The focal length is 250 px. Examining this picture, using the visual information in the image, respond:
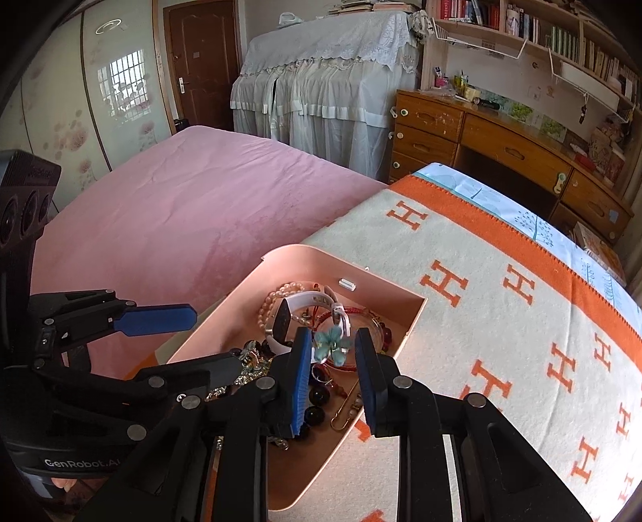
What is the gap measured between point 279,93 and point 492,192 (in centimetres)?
152.1

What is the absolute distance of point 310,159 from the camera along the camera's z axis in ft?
2.358

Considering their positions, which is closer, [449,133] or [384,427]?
[384,427]

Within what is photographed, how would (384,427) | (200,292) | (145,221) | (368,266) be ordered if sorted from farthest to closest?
(145,221) → (200,292) → (368,266) → (384,427)

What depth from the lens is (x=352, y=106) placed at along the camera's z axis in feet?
3.327

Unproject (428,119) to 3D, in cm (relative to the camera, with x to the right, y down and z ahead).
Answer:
(43.3, -70.0, 87.8)

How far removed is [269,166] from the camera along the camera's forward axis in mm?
702

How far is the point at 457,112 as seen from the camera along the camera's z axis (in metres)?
0.762

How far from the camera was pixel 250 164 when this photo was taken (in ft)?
2.386

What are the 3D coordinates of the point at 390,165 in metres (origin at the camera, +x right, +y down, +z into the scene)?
(0.318, -0.599, 1.214)

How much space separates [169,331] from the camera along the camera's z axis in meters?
0.136

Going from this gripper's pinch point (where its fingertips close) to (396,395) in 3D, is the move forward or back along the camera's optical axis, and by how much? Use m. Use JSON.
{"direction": "back", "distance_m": 0.056}

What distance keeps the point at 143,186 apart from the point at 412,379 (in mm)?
1119

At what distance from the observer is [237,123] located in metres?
1.801

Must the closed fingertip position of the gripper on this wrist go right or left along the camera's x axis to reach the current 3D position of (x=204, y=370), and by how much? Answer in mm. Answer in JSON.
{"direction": "left", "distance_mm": 60}

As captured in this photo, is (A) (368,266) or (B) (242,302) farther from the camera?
(A) (368,266)

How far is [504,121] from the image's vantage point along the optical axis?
68.6 cm

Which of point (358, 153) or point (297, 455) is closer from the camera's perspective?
point (297, 455)

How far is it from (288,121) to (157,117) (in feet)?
4.633

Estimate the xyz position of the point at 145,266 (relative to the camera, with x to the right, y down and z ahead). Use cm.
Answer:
(-43.1, -2.2, 44.9)

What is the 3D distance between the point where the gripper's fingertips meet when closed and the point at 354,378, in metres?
0.065

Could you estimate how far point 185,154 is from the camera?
2.960 feet

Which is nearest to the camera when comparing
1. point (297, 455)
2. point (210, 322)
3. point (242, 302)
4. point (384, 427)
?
point (384, 427)

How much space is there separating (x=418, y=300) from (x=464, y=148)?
1056 mm

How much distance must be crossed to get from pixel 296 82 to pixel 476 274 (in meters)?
1.495

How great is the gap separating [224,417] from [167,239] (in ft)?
1.938

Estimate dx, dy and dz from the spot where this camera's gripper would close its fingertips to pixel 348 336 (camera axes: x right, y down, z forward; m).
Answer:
(0.010, 0.007, 0.043)
